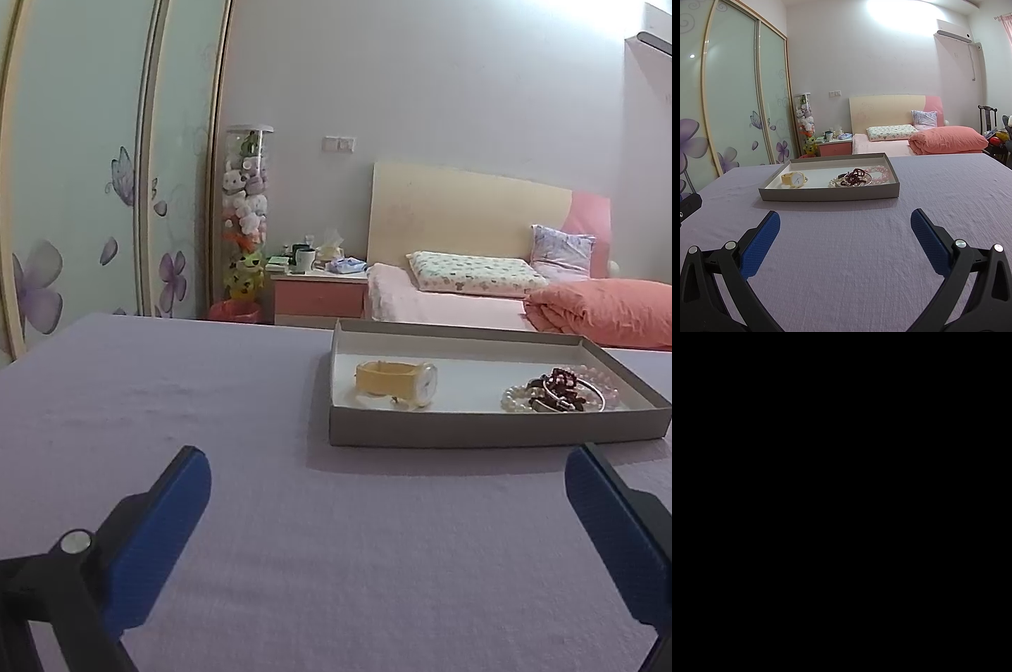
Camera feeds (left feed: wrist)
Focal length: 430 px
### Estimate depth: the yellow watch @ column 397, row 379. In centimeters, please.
37.2 centimetres

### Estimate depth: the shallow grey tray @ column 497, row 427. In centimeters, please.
31.6 centimetres

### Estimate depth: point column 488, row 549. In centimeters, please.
22.4 centimetres

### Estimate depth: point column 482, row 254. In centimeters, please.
228.3 centimetres

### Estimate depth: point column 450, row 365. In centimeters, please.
47.9 centimetres

